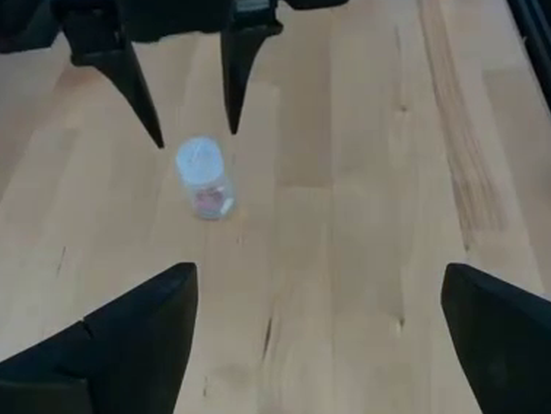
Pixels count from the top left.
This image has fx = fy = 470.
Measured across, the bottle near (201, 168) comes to 0.03 metres.
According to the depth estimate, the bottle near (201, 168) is 0.33 metres from the camera.
